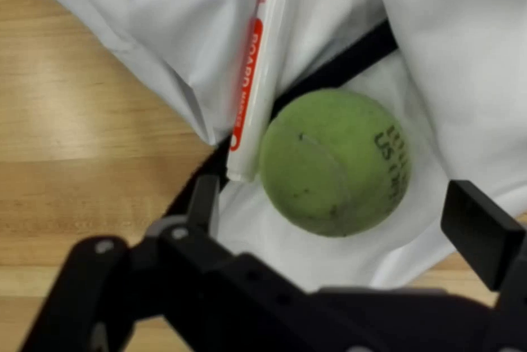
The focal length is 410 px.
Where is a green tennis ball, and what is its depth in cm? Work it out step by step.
Position in the image: (333, 147)
Endpoints: (280, 112), (389, 213)
Size in the image = √((389 - 280)² + (213 - 112)²) = 149 px
Actual size ≈ 5.8 cm
Depth = focal length · actual size / size in the image = 410 · 5.8 / 149 = 16.0 cm
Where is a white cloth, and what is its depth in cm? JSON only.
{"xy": [503, 12], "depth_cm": 15.6}
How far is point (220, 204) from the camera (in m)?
0.210
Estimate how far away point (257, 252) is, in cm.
21.8
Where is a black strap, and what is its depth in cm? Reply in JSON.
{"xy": [376, 44], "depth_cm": 17.6}
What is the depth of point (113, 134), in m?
0.223
